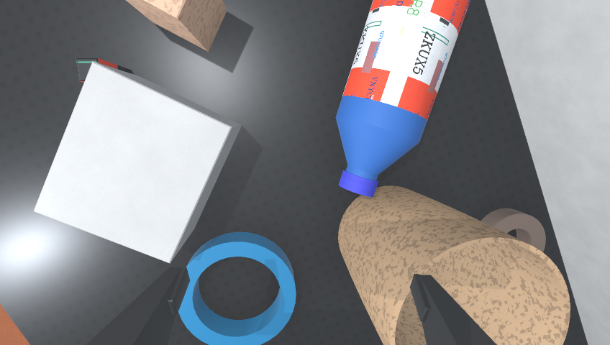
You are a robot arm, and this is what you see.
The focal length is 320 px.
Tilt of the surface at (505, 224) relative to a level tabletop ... 0°
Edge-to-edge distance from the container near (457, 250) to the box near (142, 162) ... 12 cm
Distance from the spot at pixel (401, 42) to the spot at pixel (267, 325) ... 25 cm
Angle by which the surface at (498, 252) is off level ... 90°
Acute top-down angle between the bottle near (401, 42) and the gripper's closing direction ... 74°
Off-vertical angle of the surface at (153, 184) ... 90°
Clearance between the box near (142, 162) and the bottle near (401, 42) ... 8 cm
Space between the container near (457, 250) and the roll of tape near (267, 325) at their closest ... 5 cm
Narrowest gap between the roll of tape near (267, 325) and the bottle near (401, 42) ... 8 cm
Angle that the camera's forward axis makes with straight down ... 11°
